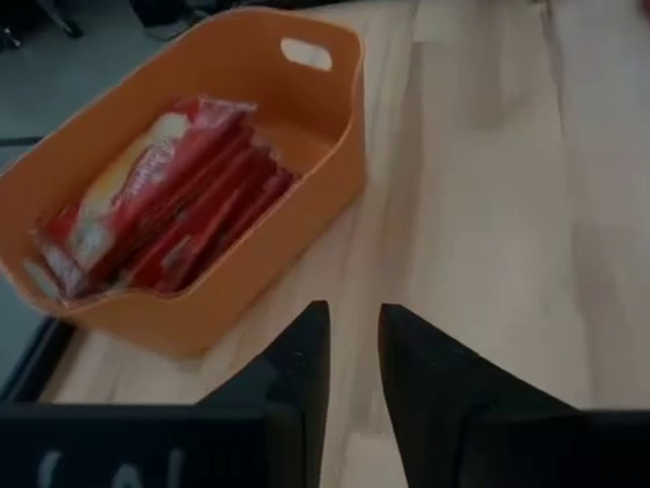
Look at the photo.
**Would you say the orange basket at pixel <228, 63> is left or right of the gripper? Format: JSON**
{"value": "left"}

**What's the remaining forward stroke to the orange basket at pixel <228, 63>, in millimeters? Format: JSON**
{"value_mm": 330}

